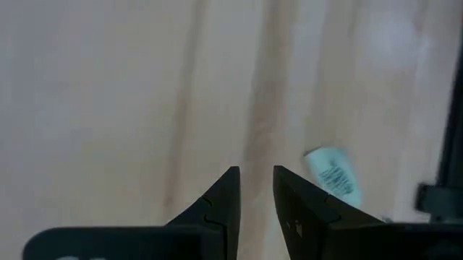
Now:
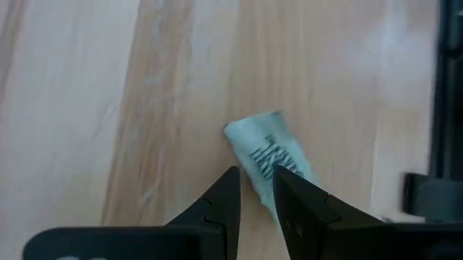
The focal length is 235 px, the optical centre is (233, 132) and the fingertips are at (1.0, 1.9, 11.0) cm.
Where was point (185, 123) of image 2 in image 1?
[276, 154]
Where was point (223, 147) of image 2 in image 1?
[302, 169]
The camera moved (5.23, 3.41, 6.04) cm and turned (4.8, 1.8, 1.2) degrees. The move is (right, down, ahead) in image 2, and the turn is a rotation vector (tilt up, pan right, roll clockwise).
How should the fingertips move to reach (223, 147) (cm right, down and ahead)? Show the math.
Match in image 1: (302, 169)
Lens distortion: small
With the camera's turn undone = (302, 169) rotated by (-4.8, -1.8, -1.2) degrees = (296, 188)
Parallax in x = 296 - 223 = 73 px
Pixels from centre = 296 - 233 = 63 px
Depth = (focal length * move right - pixels from centre * move ahead) / parallax = (235 * 5.23 - 63 * 6.04) / 73 = (1229.05 - 380.52) / 73 = 848.53 / 73 = 11.6 cm
Right of the camera = (x - centre x) * depth / focal length = (223 - 233) * 11.6 / 235 = -0.5 cm
Down from the camera = (y - centre y) * depth / focal length = (147 - 132) * 11.6 / 235 = 0.7 cm
From the fingertips = (right, down, depth) - fingertips = (-0.5, 0.7, 11.6) - (1.0, 1.9, 11.0) = (-1.5, -1.2, 0.6) cm
If I closed now, would that point be between the fingertips? maybe
